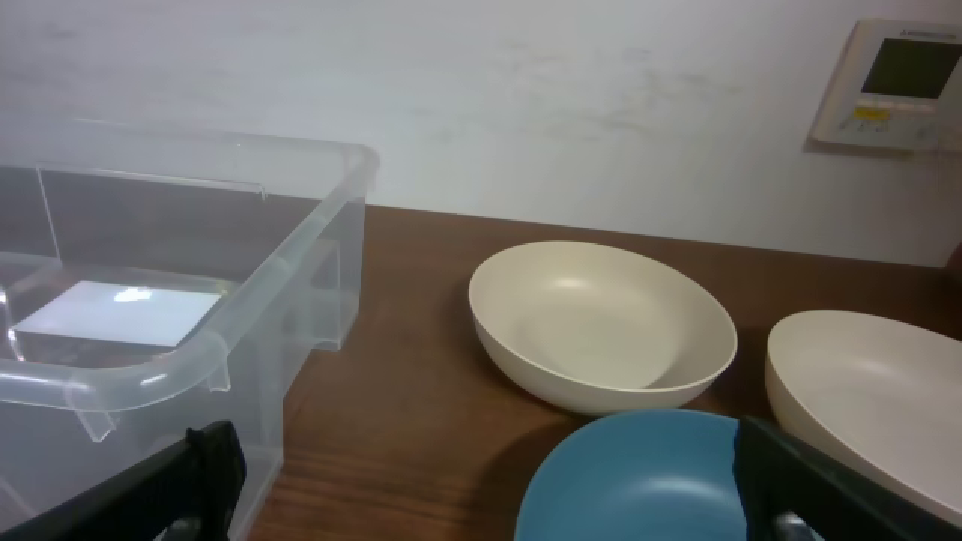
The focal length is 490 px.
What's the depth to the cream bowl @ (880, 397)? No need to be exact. 37 centimetres
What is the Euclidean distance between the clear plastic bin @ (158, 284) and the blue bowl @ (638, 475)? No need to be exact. 41 centimetres
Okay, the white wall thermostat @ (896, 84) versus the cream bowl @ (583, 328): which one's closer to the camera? the cream bowl
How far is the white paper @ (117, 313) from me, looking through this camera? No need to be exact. 39 centimetres
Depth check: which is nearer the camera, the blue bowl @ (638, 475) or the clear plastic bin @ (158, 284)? the blue bowl
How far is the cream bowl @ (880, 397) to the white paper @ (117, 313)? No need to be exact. 60 centimetres
